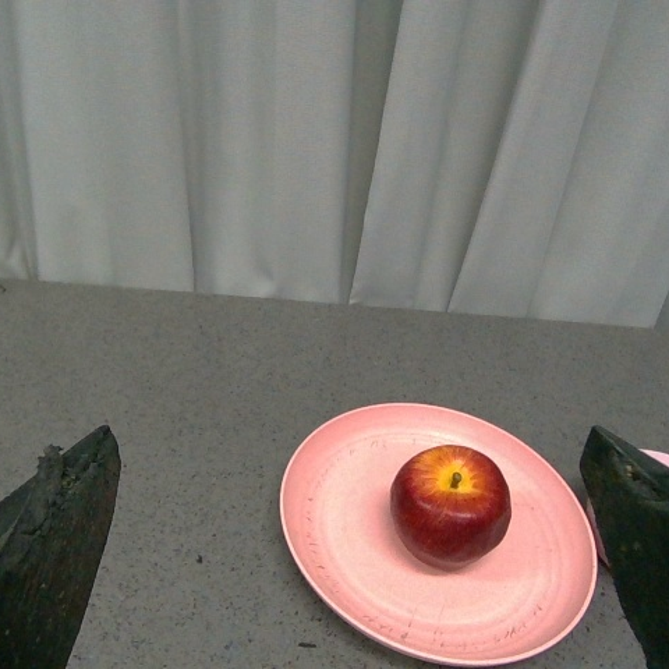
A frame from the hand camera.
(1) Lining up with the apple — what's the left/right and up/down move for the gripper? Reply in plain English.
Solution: To point right at the apple, I need to shift 93mm to the right and 201mm down.
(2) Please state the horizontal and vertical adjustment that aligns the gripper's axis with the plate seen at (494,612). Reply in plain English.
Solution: To center the plate seen at (494,612) on the tool axis, the gripper moves 124mm to the right and 272mm down.
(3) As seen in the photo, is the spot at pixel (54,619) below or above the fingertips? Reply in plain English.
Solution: The spot at pixel (54,619) appears below the fingertips in the photo.
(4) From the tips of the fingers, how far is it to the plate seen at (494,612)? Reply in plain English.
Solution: From the fingertips, the distance to the plate seen at (494,612) comes to 334mm.
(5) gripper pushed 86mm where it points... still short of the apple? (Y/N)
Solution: Y
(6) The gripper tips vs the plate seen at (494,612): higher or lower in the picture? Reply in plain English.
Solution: In the picture, the gripper tips appear higher than the plate seen at (494,612).
